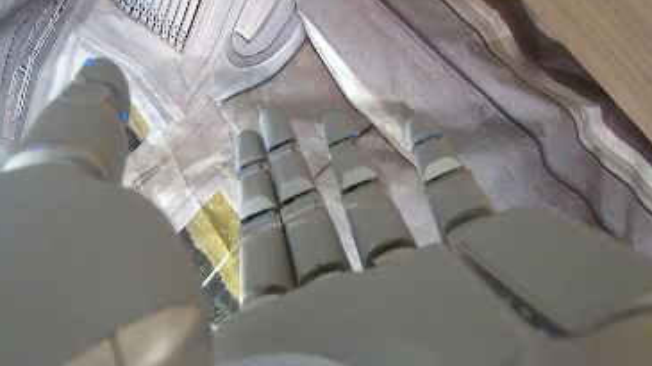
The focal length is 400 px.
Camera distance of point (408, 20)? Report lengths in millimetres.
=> 501 mm
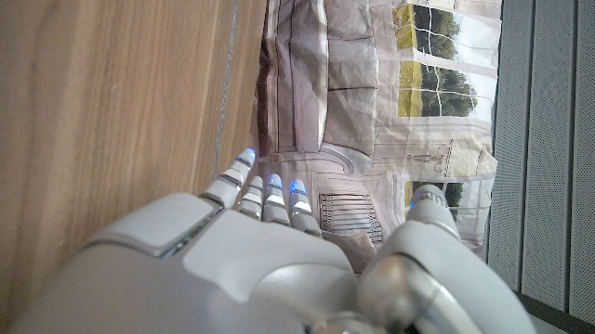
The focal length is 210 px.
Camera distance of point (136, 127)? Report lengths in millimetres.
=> 177 mm
